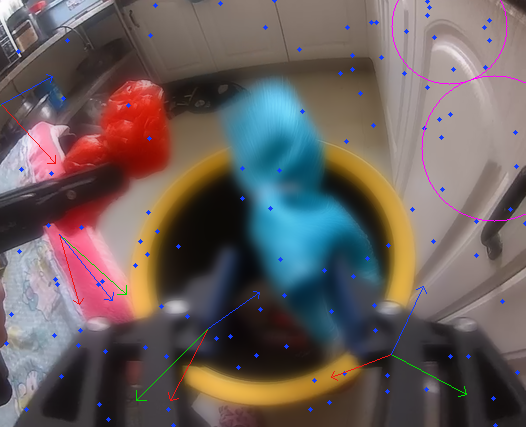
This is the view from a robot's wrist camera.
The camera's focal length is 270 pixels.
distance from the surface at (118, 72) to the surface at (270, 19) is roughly 37.3 in
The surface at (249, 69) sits 51.8 in from the camera.
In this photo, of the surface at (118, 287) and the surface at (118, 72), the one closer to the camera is the surface at (118, 287).
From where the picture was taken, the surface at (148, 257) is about 10.3 in away.
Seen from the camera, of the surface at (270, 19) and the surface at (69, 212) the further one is the surface at (270, 19).
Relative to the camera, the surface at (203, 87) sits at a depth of 55.9 in.
